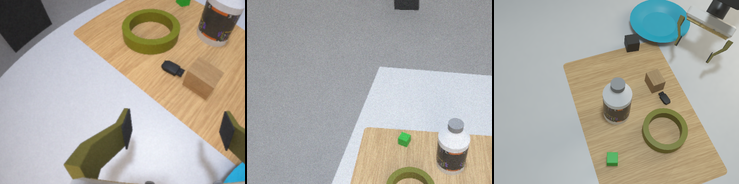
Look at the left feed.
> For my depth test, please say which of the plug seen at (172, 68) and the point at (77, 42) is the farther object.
My answer is the point at (77, 42).
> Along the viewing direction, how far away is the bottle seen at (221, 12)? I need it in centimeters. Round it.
About 19 cm.
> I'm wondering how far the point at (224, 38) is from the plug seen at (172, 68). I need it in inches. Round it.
Roughly 5 in.
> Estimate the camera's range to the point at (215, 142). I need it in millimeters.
Roughly 182 mm from the viewpoint.
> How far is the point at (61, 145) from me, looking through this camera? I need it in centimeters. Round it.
Its depth is about 21 cm.
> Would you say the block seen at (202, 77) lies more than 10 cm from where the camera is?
Yes.
